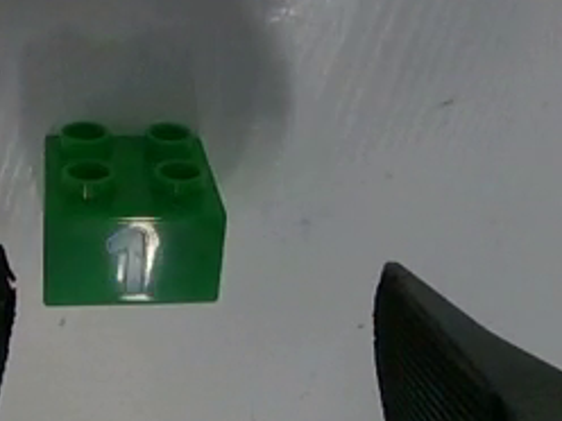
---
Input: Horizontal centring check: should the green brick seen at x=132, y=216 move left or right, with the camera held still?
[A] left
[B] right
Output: B
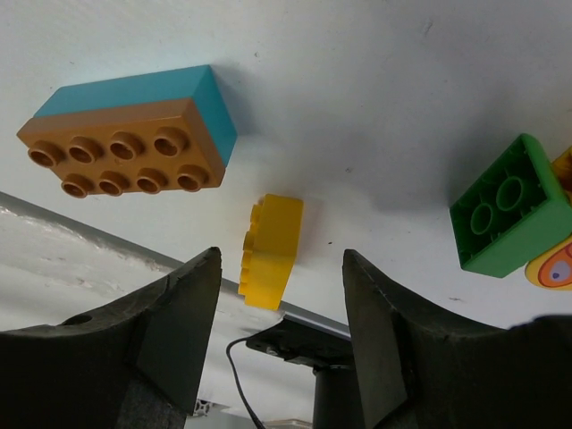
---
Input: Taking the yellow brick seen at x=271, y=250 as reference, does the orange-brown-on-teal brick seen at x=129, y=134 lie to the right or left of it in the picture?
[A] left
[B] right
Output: A
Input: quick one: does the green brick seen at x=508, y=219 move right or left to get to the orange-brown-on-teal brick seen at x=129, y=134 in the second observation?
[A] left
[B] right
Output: A
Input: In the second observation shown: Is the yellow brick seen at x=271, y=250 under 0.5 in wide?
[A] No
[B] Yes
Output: A
